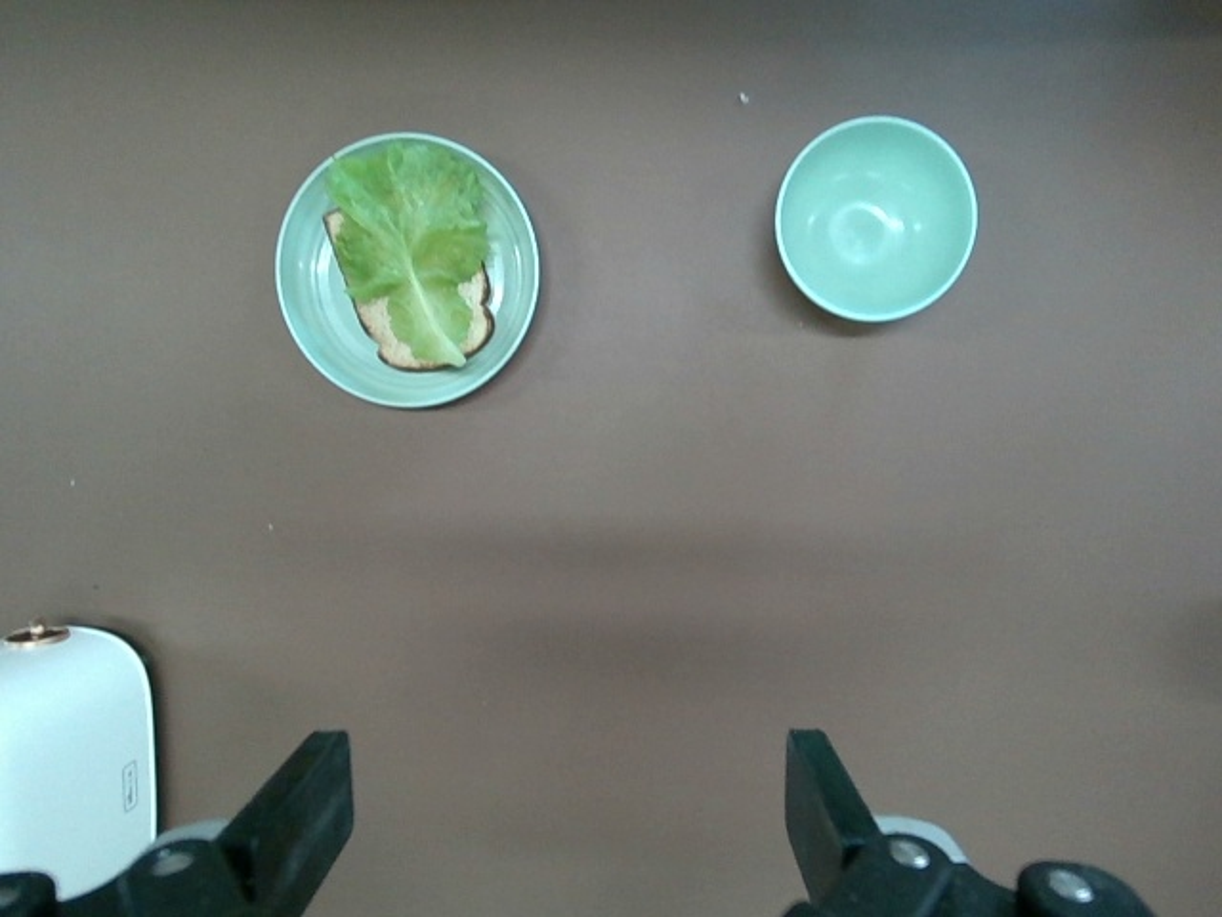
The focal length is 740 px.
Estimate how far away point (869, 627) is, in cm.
57.5
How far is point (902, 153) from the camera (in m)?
0.509
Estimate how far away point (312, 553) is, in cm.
59.6
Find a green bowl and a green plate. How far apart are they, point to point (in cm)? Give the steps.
Green bowl: pixel (875, 201), depth ≈ 52.9 cm
Green plate: pixel (319, 316), depth ≈ 56.4 cm
Gap in the image plane ≈ 42.0 cm
Depth gap = 56.4 − 52.9 = 3.5 cm
Straight-line distance = √(gap in the image plane² + depth gap²) = √(42.0² + 3.5²) = 42.1 cm
